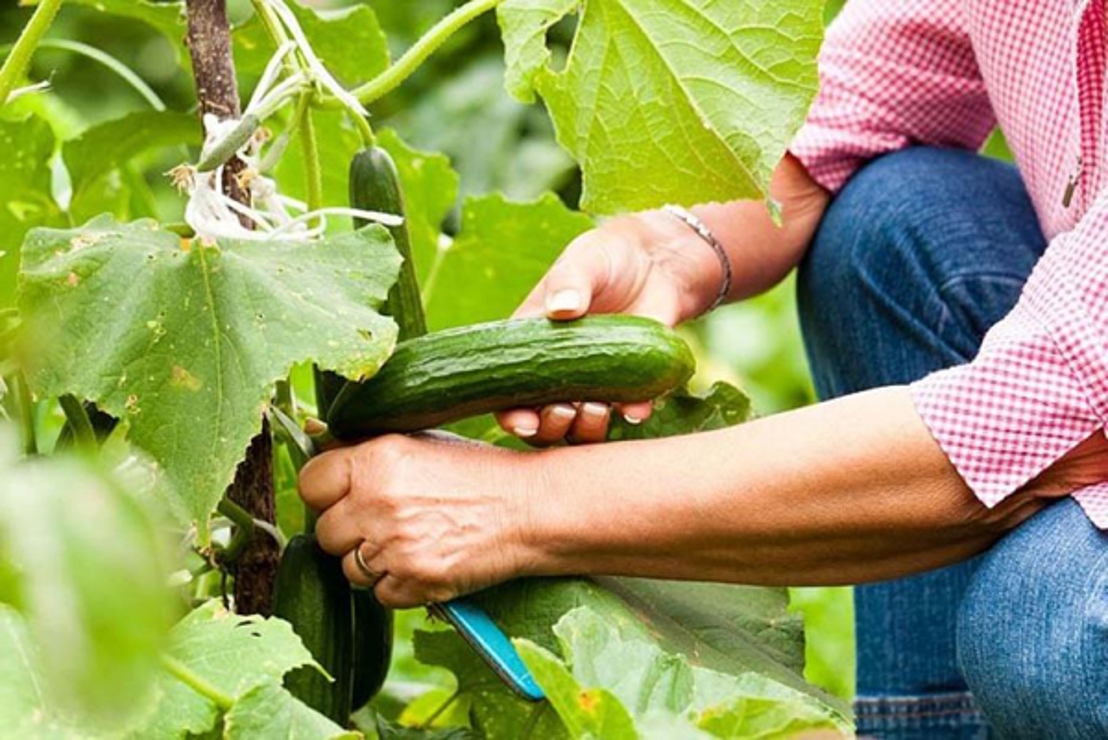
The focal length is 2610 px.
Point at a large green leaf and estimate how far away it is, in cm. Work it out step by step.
Position in the image: (196, 333)
Edge pixels: (34, 344), (388, 322)
Size in pixels = sqrt((388 - 34)^2 + (344 - 322)^2) = 355 px
True size: about 14.4 cm
Depth = focal length * true size / size in pixels = 2610 * 14.4 / 355 = 105.9 cm
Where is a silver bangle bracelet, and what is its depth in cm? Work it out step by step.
Position in the image: (711, 244)
Edge pixels: (678, 205), (730, 292)
Size in pixels = sqrt((730 - 678)^2 + (292 - 205)^2) = 101 px
True size: about 5.4 cm
Depth = focal length * true size / size in pixels = 2610 * 5.4 / 101 = 139.5 cm
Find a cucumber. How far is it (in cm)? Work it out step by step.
Position in the image: (512, 371)
Edge pixels: (335, 401), (686, 346)
Size in pixels = sqrt((686 - 335)^2 + (401 - 346)^2) = 355 px
True size: about 15.7 cm
Depth = focal length * true size / size in pixels = 2610 * 15.7 / 355 = 115.4 cm
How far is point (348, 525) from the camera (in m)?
1.174
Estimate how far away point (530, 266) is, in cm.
145.3
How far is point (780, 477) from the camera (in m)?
1.160
